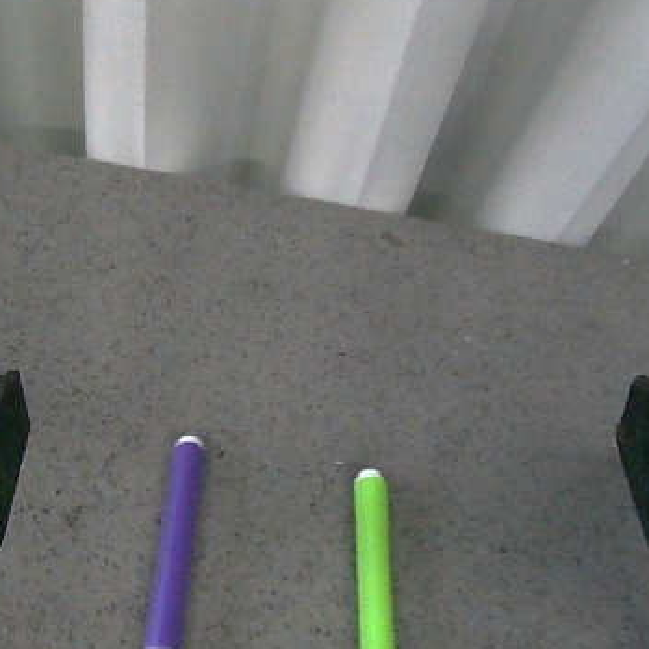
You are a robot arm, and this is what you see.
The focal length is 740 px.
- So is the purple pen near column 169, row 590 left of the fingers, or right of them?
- The purple pen near column 169, row 590? left.
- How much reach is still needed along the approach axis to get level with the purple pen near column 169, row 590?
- 4.9 inches or so.
